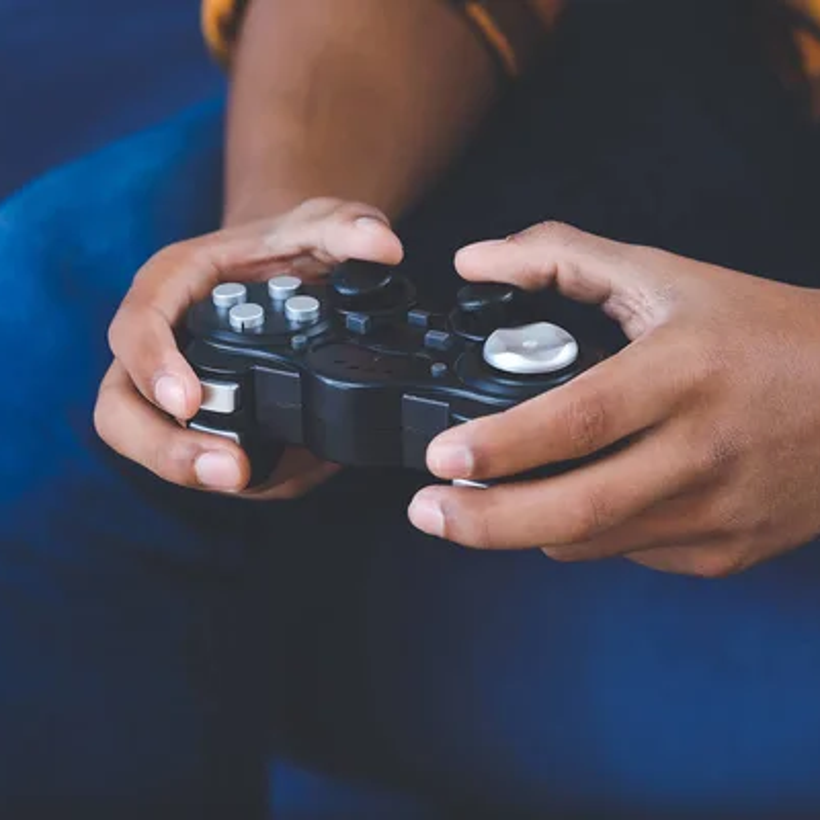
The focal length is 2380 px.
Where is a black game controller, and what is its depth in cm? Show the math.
Pixel: (365, 365)
Edges: (197, 374), (595, 353)
Span in pixels = sqrt((595 - 197)^2 + (374 - 353)^2) = 399 px
True span ≈ 13.0 cm
Depth = focal length * true span / span in pixels = 2380 * 13.0 / 399 = 77.5 cm
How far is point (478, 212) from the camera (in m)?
0.95
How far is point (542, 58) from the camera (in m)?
1.07
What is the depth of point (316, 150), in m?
0.97
